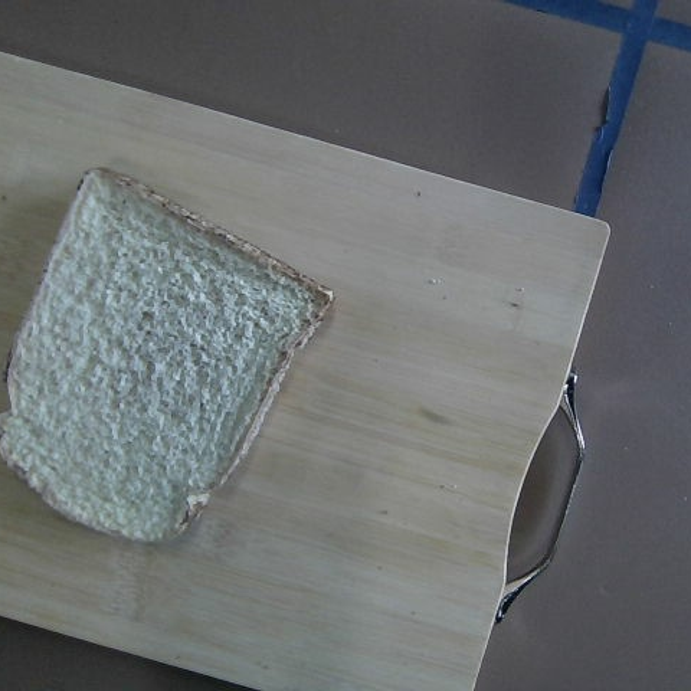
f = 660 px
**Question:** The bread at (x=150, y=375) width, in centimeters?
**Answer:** 10.8 cm

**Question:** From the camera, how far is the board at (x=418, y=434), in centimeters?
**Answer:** 28.7 cm

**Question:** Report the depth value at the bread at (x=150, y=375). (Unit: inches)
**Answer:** 11.1 in

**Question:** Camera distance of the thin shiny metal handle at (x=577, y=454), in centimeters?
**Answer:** 29.9 cm

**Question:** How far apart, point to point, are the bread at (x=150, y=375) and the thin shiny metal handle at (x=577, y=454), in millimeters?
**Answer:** 189 mm

